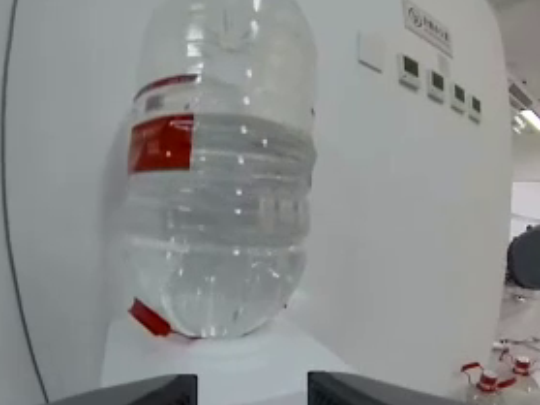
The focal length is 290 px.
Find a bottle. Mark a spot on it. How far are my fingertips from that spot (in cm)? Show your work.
Where the fingertips would meet: at (274, 359), depth ≈ 11.0 cm
Bottle: at (219, 154), depth ≈ 29.2 cm
Ahead = object depth − fingertip depth = 29.2 − 11.0 = 18.2 cm
Right of the fingertips ≈ -4.3 cm
Down from the fingertips ≈ -12.7 cm
Straight-line distance = √(ahead² + right² + down²) = √(18.2² + (-4.3)² + (-12.7)²) = 22.6 cm
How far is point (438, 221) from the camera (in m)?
0.848
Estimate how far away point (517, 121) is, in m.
3.805
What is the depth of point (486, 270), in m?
1.036
